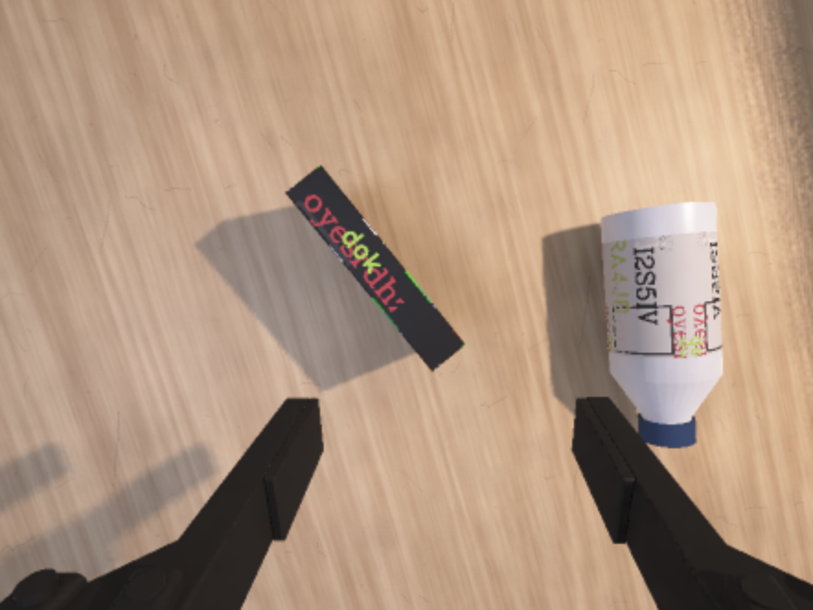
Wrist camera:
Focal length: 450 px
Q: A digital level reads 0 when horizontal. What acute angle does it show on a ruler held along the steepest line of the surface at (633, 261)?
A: ~55°
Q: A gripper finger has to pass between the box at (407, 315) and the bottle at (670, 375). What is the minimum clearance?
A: ~90 millimeters
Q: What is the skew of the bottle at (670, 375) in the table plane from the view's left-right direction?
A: ~85°
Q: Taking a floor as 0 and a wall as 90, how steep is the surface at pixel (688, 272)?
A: ~2°
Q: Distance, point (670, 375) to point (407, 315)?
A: ~141 millimeters
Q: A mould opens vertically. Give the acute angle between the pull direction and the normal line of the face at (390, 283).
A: ~0°
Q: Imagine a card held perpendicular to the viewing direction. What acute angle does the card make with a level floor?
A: ~3°
